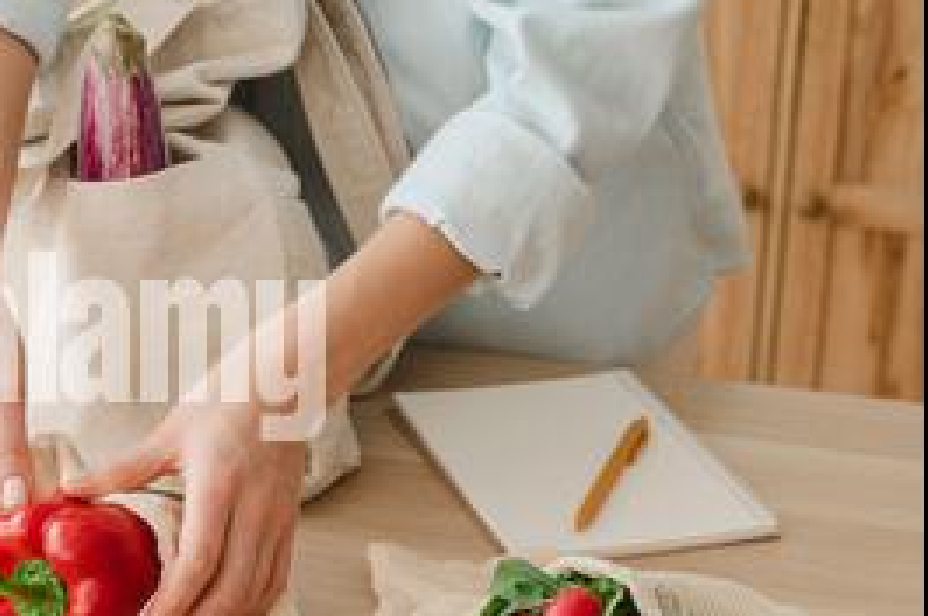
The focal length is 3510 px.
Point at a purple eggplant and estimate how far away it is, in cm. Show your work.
Position in the image: (117, 110)
Opposite edges: (117, 15), (120, 180)
Apparent size = √((120 - 117)² + (180 - 15)²) = 165 px
Real size ≈ 8.9 cm
Depth = focal length · real size / apparent size = 3510 · 8.9 / 165 = 189.3 cm
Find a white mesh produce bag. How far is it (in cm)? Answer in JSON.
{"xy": [670, 600], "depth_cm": 176.2}
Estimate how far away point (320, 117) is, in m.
1.993
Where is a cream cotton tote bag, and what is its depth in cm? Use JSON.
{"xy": [85, 222], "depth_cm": 188.7}
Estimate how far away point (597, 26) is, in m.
1.840
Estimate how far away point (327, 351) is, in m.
1.811
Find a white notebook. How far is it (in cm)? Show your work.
Position in the image: (565, 460)
Opposite edges: (404, 418), (779, 526)
Apparent size = √((779 - 404)² + (526 - 418)²) = 390 px
Real size ≈ 21.5 cm
Depth = focal length · real size / apparent size = 3510 · 21.5 / 390 = 193.5 cm
